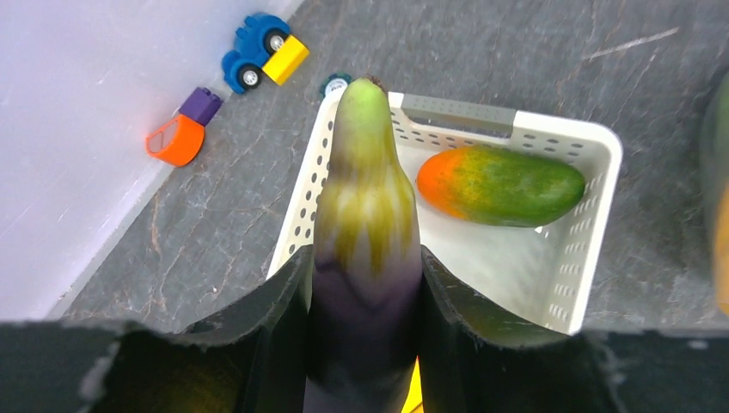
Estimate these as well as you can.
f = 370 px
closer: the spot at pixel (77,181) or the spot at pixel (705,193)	The spot at pixel (705,193).
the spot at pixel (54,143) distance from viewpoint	36.6 centimetres.
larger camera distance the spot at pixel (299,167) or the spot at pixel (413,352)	The spot at pixel (299,167).
